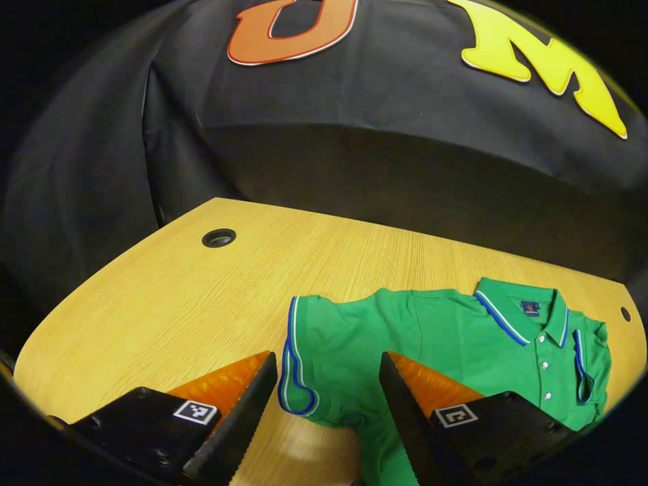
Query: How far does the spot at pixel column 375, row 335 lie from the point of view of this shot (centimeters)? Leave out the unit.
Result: 19.4
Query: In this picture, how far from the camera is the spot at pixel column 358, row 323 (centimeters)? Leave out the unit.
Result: 20.7
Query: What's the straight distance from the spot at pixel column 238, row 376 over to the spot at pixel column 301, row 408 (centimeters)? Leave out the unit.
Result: 9.2
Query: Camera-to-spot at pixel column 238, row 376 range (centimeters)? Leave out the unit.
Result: 8.5
